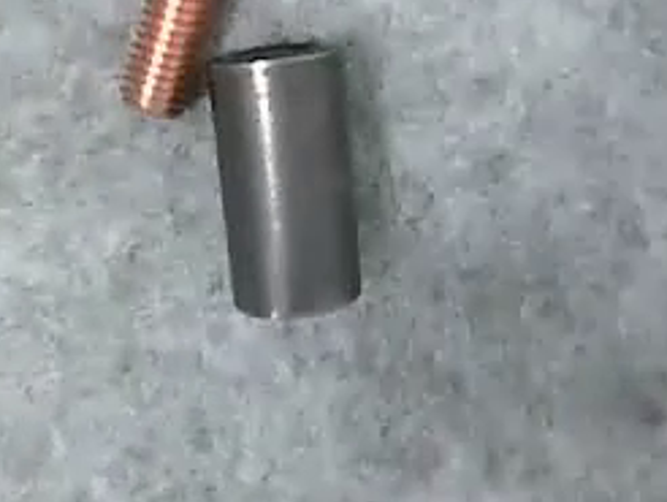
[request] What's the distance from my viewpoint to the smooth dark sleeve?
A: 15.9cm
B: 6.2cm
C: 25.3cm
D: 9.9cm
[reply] A
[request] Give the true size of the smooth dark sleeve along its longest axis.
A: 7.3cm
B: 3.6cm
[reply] B
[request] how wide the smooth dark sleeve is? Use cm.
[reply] 1.8cm
